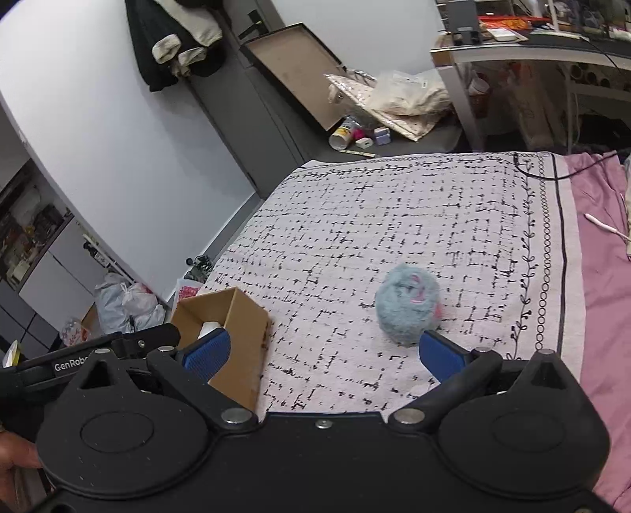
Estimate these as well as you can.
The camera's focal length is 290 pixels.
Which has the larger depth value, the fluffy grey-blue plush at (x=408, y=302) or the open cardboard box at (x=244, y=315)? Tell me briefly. Looks like the open cardboard box.
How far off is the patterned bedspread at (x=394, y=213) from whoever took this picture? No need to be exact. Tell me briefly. Looks like 51 centimetres.
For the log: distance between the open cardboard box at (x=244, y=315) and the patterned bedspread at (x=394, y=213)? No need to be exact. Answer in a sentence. I'd say 31 centimetres.
